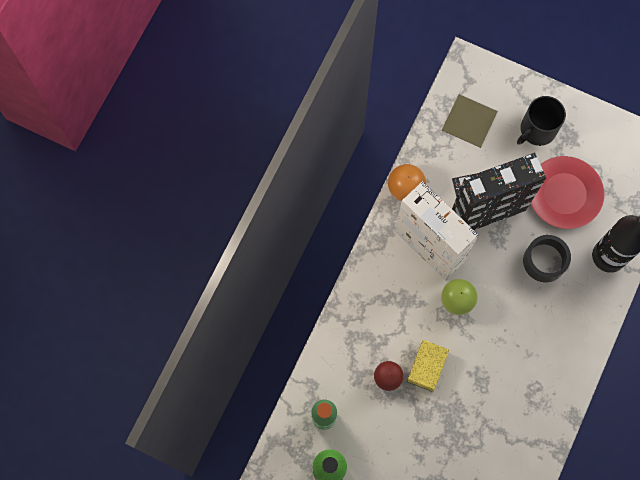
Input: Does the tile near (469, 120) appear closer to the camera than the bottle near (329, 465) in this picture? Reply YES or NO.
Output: NO
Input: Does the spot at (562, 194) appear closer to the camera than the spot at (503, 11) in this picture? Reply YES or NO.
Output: YES
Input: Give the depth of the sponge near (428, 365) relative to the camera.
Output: 2.33 m
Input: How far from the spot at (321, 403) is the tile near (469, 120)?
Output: 0.74 m
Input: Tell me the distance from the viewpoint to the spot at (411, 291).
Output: 2.41 m
